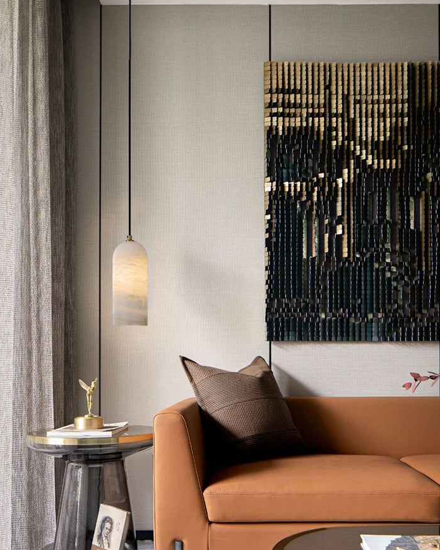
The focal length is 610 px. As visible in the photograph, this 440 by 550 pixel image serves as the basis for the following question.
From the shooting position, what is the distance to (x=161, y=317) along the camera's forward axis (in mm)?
3072

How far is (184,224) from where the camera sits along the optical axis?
10.2ft

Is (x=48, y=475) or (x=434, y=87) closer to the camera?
(x=48, y=475)

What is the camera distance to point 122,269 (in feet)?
8.79

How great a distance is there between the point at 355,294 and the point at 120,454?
137cm

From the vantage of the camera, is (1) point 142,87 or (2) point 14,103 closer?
(2) point 14,103

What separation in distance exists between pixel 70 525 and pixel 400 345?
175 cm

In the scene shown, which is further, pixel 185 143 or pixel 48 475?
pixel 185 143

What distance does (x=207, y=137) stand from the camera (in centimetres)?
311

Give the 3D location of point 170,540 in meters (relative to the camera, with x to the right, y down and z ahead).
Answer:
(-0.18, 0.96, 2.21)

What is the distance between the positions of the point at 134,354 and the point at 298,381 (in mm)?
836

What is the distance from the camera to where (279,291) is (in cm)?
304

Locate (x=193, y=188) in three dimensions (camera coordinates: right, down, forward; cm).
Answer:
(-14, -44, 310)

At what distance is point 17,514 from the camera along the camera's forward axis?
7.55ft

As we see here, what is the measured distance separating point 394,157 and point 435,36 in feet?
2.28

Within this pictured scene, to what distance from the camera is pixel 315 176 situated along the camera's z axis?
3.06 metres

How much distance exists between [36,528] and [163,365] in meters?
0.95

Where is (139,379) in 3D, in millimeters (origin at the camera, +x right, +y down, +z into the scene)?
(-404, 527, 3068)

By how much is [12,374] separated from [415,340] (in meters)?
1.90

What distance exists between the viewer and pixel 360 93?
307 centimetres

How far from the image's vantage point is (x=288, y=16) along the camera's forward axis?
123 inches
